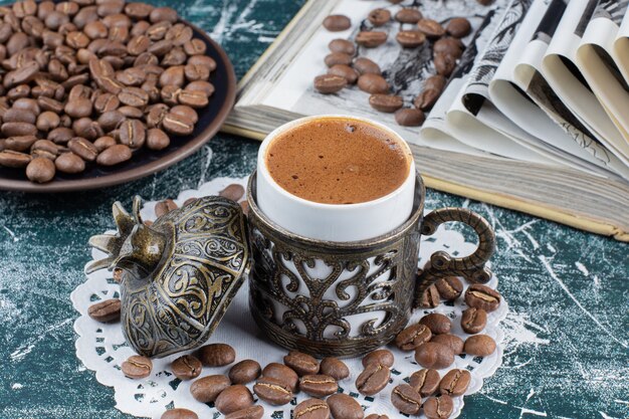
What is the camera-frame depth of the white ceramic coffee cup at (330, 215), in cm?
49.9
